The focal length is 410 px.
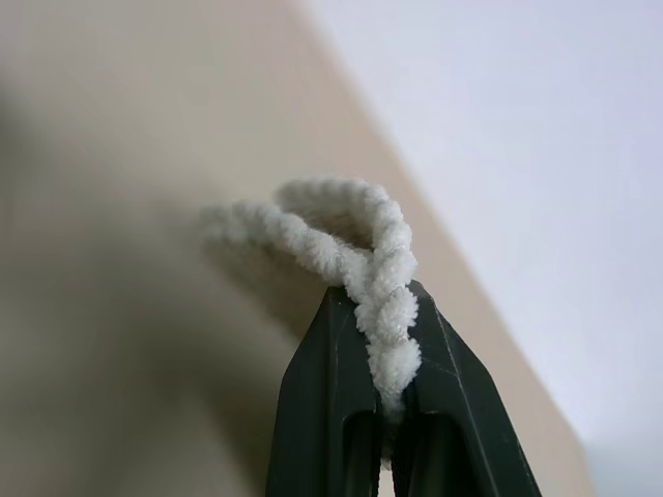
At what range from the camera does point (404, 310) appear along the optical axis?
0.066 metres

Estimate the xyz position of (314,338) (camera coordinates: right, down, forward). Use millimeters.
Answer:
(-3, 14, 66)

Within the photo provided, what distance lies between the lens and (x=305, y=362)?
0.062 m

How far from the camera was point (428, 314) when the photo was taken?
0.068m

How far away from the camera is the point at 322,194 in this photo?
9.9 cm

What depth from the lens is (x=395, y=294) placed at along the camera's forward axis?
0.069 m

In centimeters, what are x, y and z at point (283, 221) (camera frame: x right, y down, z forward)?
(-1.1, -0.7, 9.1)

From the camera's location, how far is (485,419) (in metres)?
0.057

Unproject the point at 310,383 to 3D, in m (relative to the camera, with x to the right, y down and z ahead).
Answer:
(-0.003, 0.019, 0.059)

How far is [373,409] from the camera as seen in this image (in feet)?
0.182

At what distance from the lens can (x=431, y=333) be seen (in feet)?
0.214

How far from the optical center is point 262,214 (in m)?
0.100
